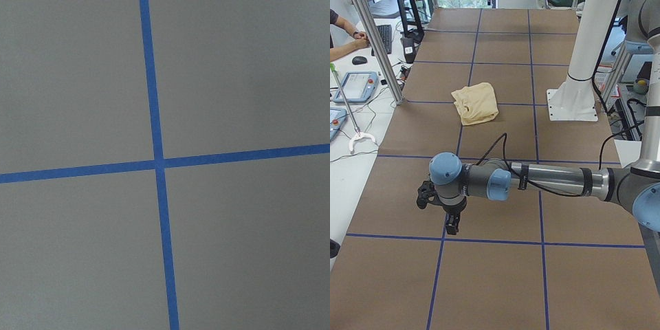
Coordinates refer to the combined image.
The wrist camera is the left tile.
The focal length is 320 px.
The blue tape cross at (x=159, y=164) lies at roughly 34.2 cm from the camera.
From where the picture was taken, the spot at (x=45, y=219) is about 34.1 cm away.
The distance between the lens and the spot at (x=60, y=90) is 34.3 cm.
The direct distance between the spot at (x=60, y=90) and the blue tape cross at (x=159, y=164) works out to 13.2 cm.
